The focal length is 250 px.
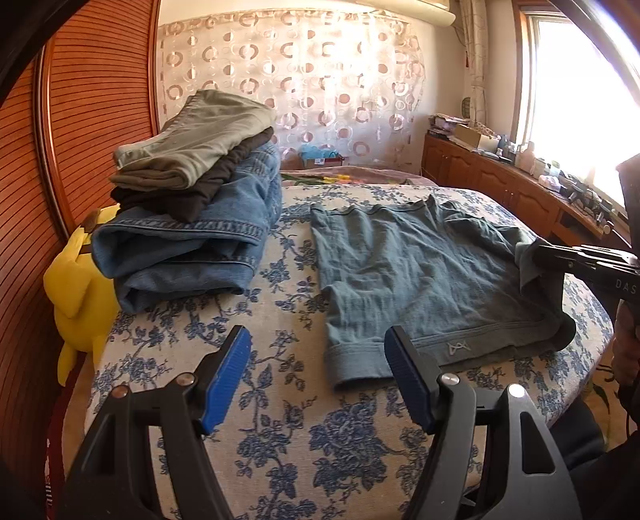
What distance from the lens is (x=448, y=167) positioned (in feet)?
5.699

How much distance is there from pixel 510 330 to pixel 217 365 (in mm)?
245

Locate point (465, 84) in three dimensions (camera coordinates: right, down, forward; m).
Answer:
(1.427, -1.760, 1.570)

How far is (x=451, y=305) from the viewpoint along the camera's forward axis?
21.0 cm

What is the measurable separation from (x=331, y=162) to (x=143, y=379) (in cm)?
195.1

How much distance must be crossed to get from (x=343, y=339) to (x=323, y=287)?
7.2 centimetres

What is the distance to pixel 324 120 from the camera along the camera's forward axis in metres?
1.806

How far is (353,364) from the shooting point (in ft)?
0.499

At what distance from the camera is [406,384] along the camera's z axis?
81 mm

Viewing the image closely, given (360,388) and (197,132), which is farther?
(197,132)

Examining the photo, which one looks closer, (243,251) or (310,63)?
(243,251)

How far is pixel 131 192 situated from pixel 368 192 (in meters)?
0.381

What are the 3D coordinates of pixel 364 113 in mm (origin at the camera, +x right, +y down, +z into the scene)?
(396, -1295, 1781)

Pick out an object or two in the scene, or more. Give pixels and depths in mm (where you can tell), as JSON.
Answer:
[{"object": "yellow plush toy", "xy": [80, 288]}, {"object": "blue floral cloth", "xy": [280, 424], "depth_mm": 134}]

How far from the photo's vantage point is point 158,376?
14.9 cm

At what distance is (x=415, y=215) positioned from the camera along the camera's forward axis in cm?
34.5

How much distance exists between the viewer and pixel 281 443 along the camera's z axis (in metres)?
0.123

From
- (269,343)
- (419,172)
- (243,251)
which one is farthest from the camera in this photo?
(419,172)
